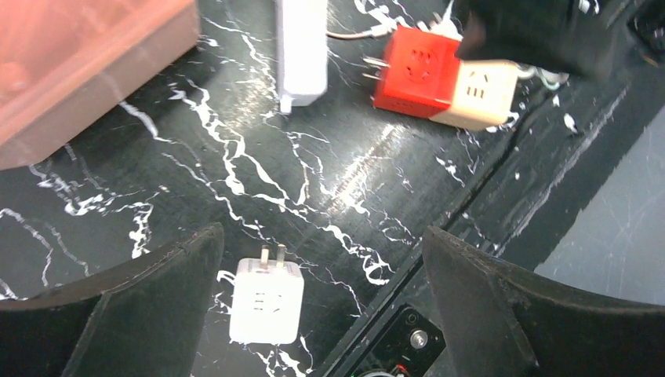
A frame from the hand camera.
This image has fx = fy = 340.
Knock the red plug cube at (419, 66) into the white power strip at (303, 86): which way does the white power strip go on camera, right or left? left
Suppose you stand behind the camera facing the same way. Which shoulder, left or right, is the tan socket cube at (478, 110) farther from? left
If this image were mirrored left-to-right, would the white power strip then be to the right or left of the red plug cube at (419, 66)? right
